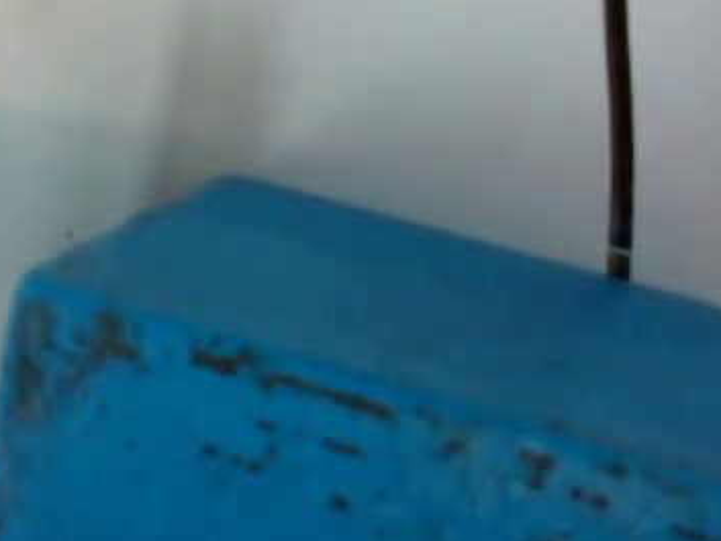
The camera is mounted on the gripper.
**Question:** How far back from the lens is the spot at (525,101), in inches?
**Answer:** 4.7

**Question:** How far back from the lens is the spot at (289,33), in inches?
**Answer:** 4.8

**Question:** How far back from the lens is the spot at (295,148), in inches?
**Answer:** 4.9

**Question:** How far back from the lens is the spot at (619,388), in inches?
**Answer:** 3.5

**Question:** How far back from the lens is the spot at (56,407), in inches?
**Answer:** 3.2

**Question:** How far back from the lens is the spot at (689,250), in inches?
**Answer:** 4.7

